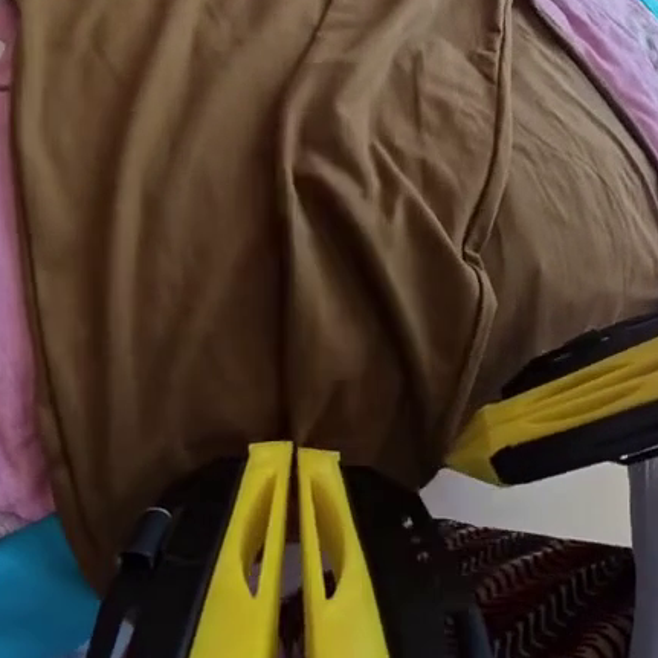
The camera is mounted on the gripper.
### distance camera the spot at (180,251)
14.4 cm.

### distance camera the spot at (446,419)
17.4 cm.

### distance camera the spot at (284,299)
15.3 cm.

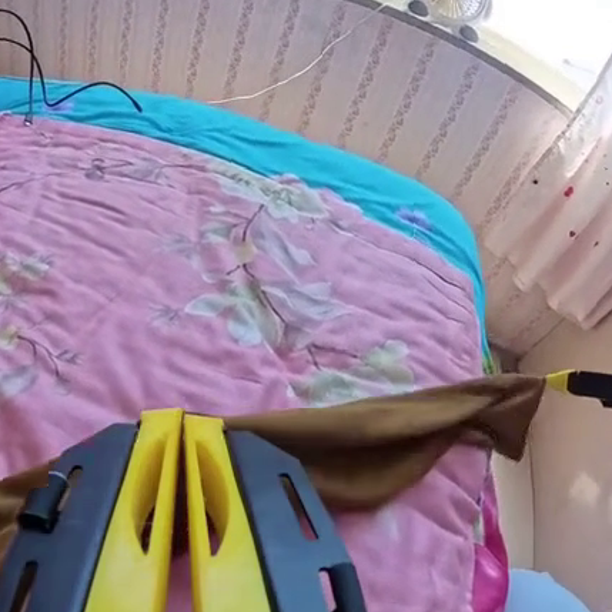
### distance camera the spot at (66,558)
5.4 cm.

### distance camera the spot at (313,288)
41.8 cm.

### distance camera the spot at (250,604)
5.7 cm.

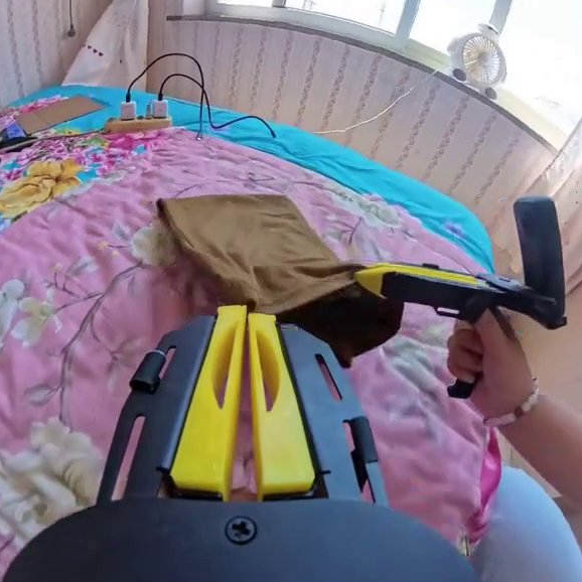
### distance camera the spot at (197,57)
108.2 cm.

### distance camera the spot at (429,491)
23.3 cm.

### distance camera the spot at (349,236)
46.7 cm.

